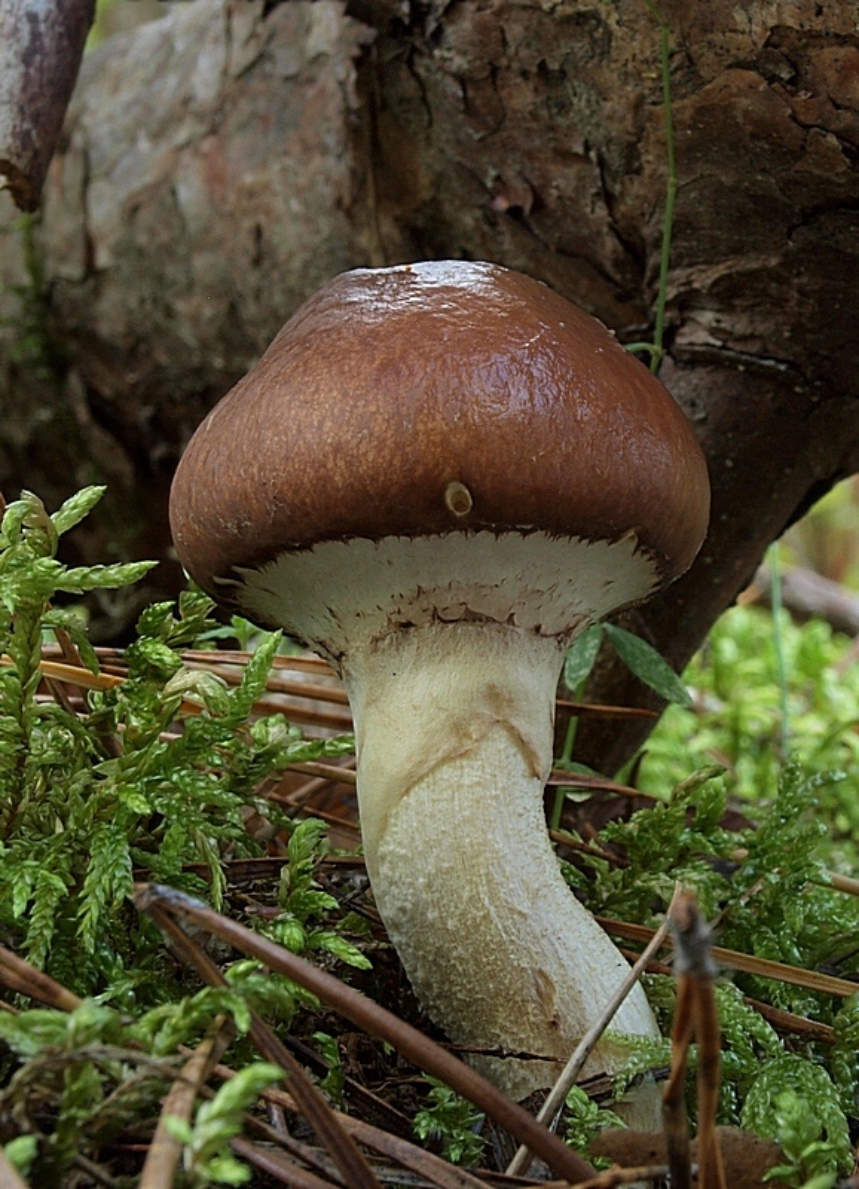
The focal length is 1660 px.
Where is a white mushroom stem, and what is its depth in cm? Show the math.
Position in the image: (477, 846)
Edge pixels: (419, 627), (544, 1082)
Size in the image = sqrt((544 - 419)**2 + (1082 - 627)**2) = 472 px
Physical size ~ 5.1 cm
Depth = focal length * physical size / size in the image = 1660 * 5.1 / 472 = 17.9 cm
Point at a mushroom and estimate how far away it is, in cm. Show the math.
Position in the image: (451, 601)
Edge pixels: (409, 268), (522, 1094)
Size in the image = sqrt((522 - 409)**2 + (1094 - 268)**2) = 834 px
Physical size ~ 9.0 cm
Depth = focal length * physical size / size in the image = 1660 * 9.0 / 834 = 17.9 cm
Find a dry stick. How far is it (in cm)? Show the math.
Position in the image: (590, 1042)
Edge pixels: (510, 1176), (679, 888)
Size in the image = sqrt((679 - 510)**2 + (1176 - 888)**2) = 334 px
Physical size ~ 3.3 cm
Depth = focal length * physical size / size in the image = 1660 * 3.3 / 334 = 16.4 cm
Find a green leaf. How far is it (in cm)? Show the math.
Position in the image: (103, 577)
Edge pixels: (57, 584), (156, 564)
Size in the image = sqrt((156 - 57)**2 + (584 - 564)**2) = 101 px
Physical size ~ 1.1 cm
Depth = focal length * physical size / size in the image = 1660 * 1.1 / 101 = 18.1 cm
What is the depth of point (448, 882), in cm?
17.8
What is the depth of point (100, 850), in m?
0.169
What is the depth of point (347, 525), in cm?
16.9
